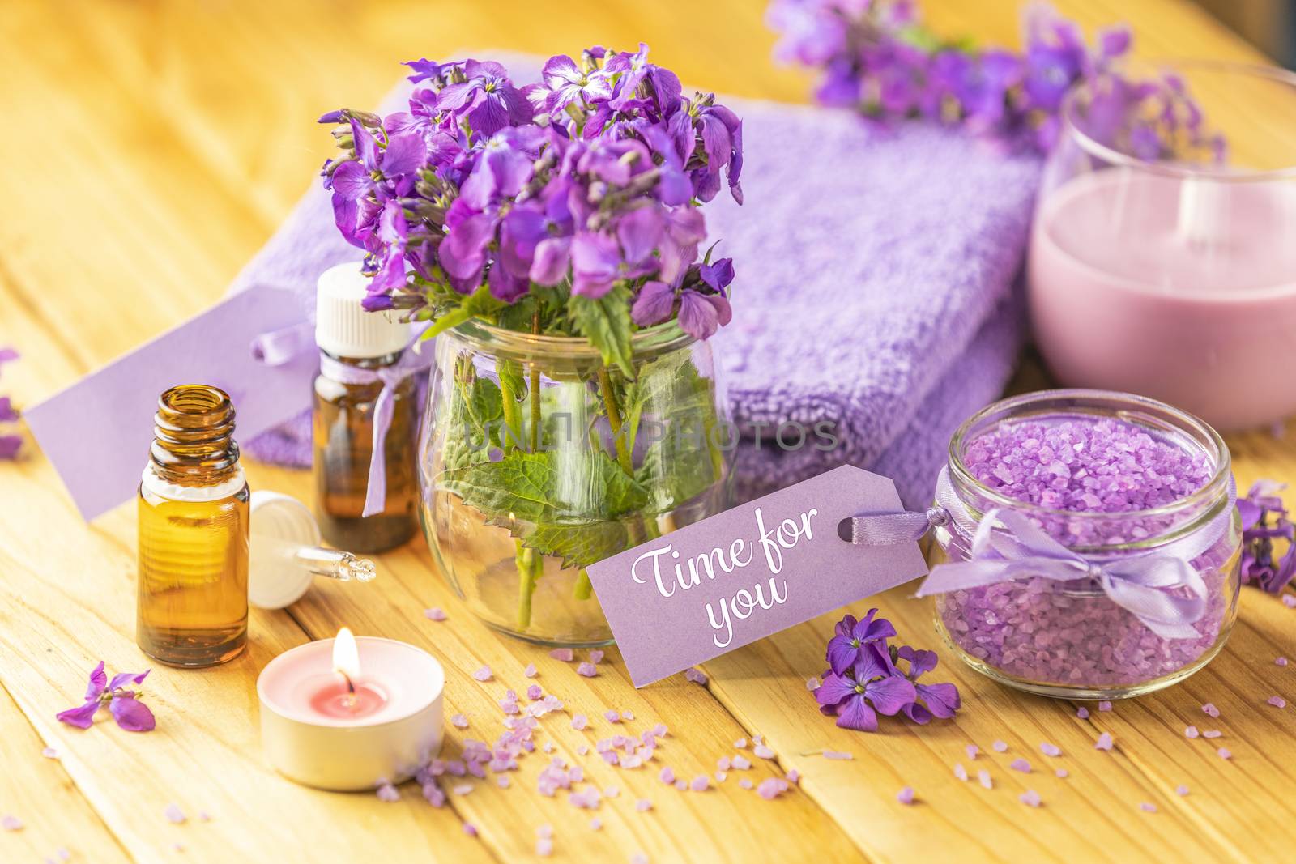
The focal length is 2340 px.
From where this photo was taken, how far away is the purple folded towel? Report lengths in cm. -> Its depth is about 67.0 cm.
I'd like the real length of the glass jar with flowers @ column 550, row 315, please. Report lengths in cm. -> Roughly 12.6 cm.
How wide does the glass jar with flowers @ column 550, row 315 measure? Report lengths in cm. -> About 7.7 cm, judging by the image.
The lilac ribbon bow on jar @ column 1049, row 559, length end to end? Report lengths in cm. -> Best guess, 8.1 cm.
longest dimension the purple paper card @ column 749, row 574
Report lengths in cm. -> Looks like 7.2 cm.
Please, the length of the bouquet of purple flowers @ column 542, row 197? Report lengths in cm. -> Roughly 8.9 cm.
